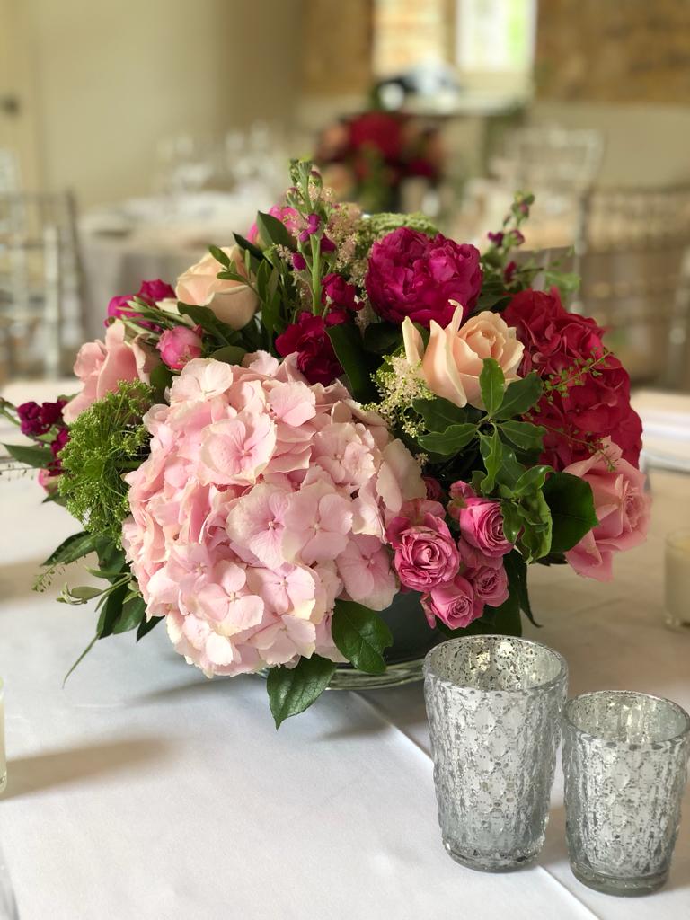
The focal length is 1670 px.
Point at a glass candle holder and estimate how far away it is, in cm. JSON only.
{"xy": [494, 744], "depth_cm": 88.3}
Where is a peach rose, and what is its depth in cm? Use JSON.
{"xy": [462, 354], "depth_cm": 97.5}
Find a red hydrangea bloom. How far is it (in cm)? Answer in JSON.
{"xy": [586, 389], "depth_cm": 103.1}
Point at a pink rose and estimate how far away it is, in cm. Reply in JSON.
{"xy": [610, 511], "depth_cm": 102.4}
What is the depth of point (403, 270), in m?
1.02
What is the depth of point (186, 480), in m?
0.98
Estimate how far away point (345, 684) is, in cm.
108.3
